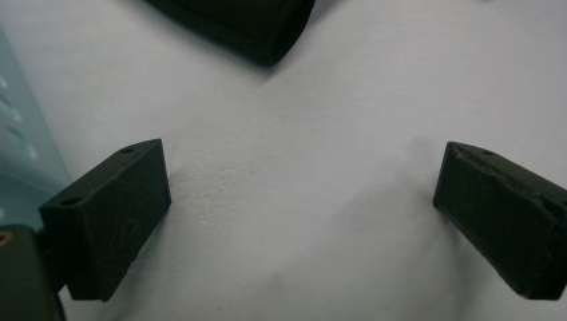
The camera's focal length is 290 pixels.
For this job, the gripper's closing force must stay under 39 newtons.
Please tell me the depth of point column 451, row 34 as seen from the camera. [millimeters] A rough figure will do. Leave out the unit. 134
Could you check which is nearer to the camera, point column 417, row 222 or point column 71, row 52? point column 417, row 222
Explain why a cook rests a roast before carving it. Resting a roast helps it keep more of its juices when it is carved.
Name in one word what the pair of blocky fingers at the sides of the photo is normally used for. Gripping
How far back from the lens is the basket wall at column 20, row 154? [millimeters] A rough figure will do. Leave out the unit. 80
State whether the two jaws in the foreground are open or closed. Wide open
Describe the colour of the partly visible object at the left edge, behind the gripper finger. The object at the left edge is pale blue.
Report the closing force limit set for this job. The closing force must stay under 39 newtons.
